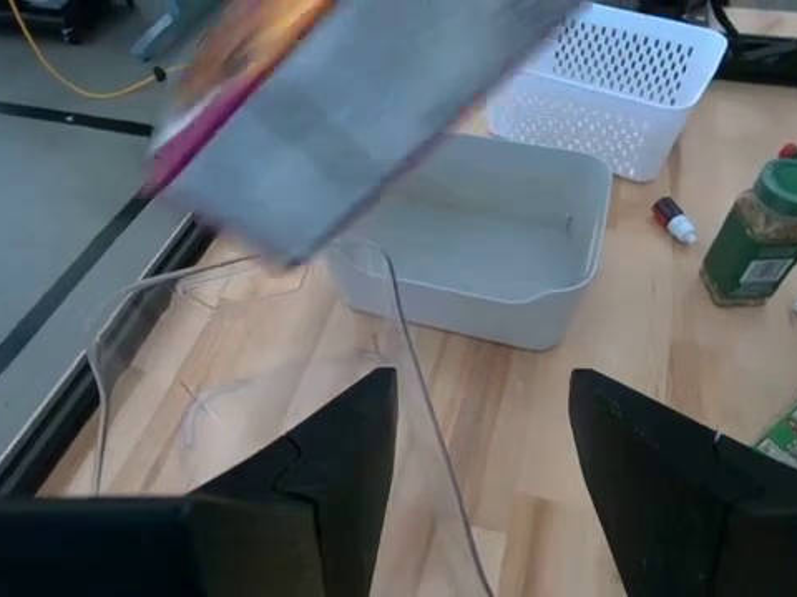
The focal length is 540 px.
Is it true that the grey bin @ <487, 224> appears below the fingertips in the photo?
no
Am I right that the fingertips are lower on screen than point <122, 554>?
no
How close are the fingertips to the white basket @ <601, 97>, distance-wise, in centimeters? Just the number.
41.0
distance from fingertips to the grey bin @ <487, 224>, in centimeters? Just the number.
36.9
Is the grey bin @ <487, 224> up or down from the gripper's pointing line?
down
